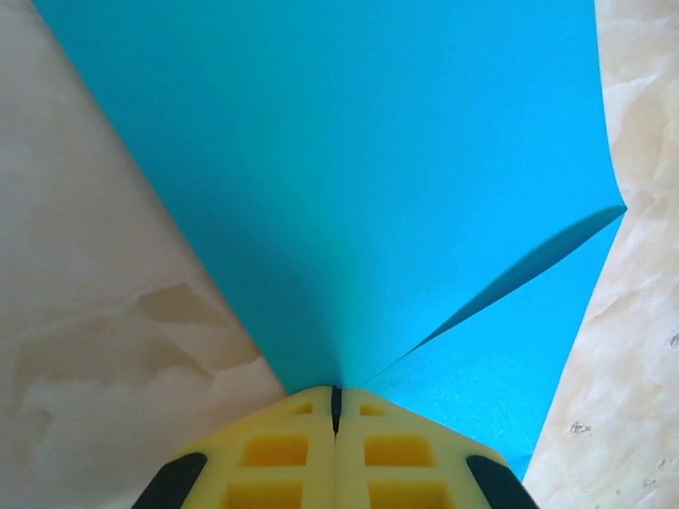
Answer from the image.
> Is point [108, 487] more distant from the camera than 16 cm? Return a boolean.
false
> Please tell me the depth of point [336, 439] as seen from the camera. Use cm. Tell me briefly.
Along the camera's viewing axis, point [336, 439] is 6.9 cm out.
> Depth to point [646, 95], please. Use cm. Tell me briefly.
In camera coordinates, point [646, 95] has a depth of 10.5 cm.
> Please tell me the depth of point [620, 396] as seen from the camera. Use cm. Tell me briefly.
From the viewpoint of this photo, point [620, 396] is 14.9 cm away.
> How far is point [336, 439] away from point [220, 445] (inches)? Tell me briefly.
The real-world distance between point [336, 439] and point [220, 445] is approximately 0.7 in.
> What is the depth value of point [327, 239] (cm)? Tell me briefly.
The camera is separated from point [327, 239] by 8.1 cm.
